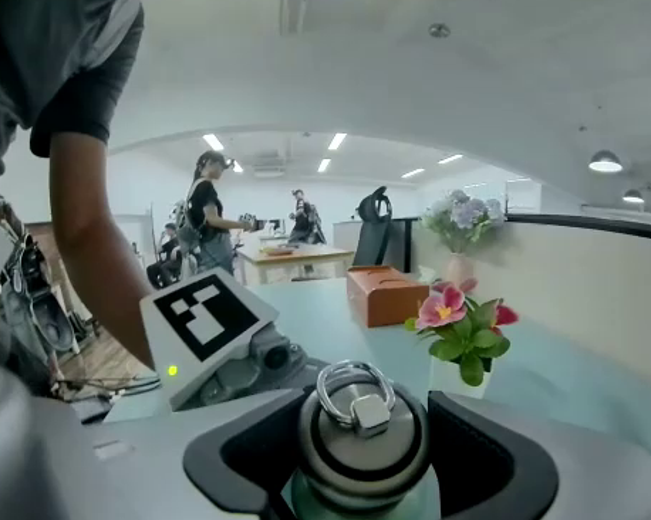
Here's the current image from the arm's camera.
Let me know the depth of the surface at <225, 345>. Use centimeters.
approximately 12.3 centimeters

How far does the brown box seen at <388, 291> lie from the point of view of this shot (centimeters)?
approximately 40.9 centimeters

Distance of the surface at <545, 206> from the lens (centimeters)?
approximately 318.1 centimeters

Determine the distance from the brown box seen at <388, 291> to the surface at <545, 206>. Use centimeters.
approximately 554.2 centimeters

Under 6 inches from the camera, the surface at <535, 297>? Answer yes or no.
no

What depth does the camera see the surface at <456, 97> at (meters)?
approximately 2.256 meters

